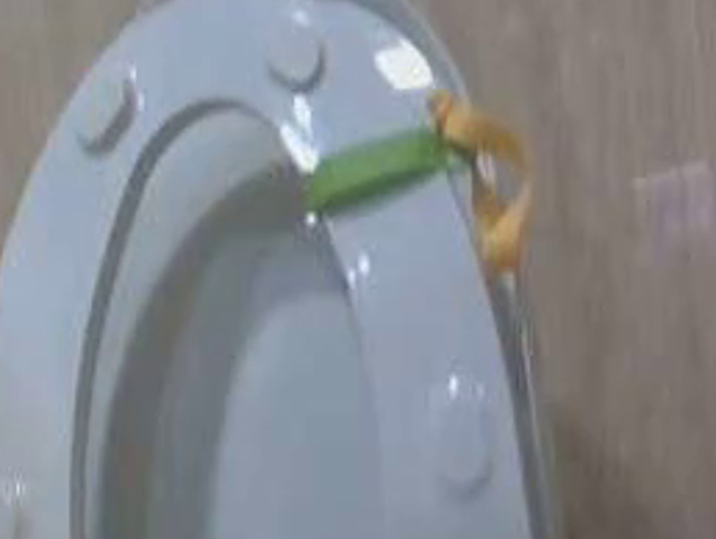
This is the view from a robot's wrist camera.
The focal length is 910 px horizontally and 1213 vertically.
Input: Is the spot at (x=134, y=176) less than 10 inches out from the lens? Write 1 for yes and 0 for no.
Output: 0
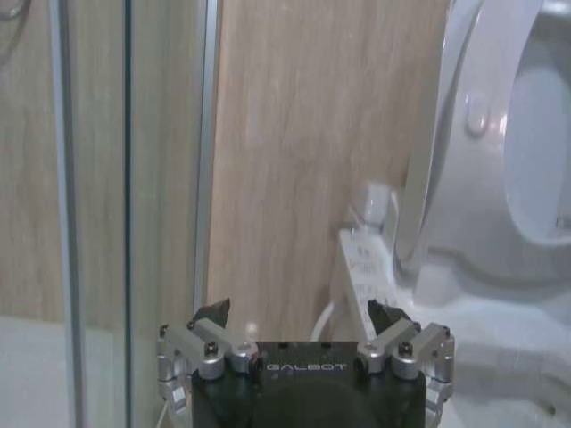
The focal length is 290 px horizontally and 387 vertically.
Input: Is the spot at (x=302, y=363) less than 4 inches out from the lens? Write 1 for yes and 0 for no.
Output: 0
